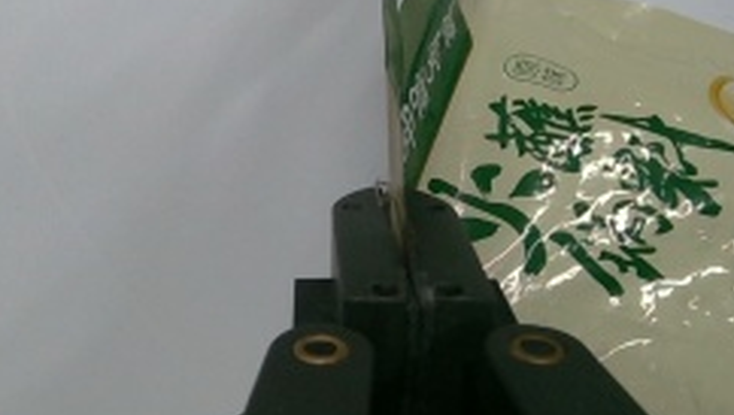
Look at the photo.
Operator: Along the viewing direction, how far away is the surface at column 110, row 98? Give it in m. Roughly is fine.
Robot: 0.17
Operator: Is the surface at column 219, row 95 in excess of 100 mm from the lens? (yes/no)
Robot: yes
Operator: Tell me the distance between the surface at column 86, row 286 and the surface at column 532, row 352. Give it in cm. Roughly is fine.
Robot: 11
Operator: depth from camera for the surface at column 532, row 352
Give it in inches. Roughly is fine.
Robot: 3
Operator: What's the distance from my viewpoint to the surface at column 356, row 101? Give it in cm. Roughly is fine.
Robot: 17
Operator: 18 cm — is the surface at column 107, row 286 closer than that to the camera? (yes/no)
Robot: yes
